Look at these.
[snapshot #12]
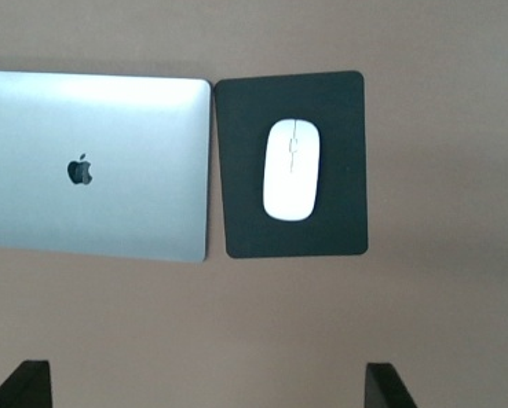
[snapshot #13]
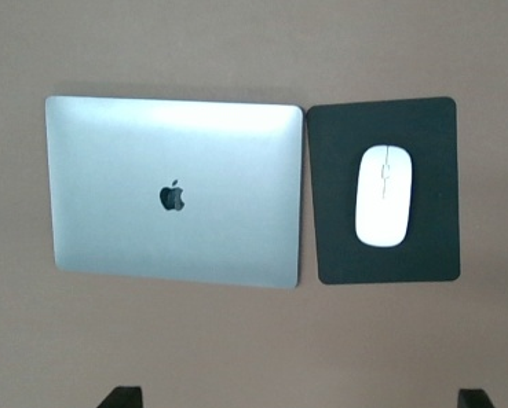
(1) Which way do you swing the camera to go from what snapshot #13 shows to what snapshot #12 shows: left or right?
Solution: right
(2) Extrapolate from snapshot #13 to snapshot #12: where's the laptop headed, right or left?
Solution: left
